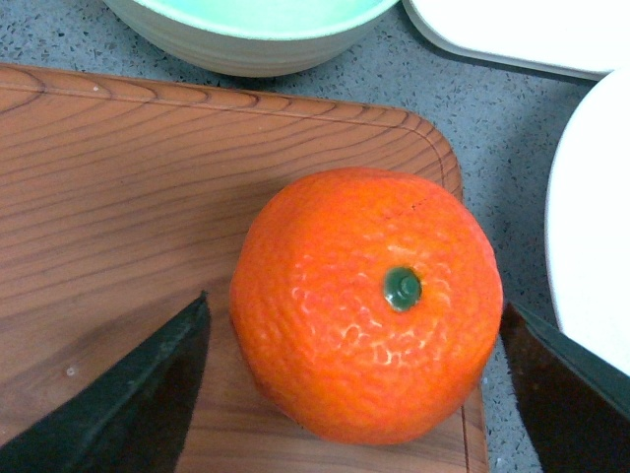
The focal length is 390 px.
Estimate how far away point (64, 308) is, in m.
0.127
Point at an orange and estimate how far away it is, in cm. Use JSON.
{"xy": [366, 301], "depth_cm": 7.8}
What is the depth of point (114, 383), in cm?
6.9
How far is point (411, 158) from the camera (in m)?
0.171
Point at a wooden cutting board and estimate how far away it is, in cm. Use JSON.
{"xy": [109, 218], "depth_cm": 13.7}
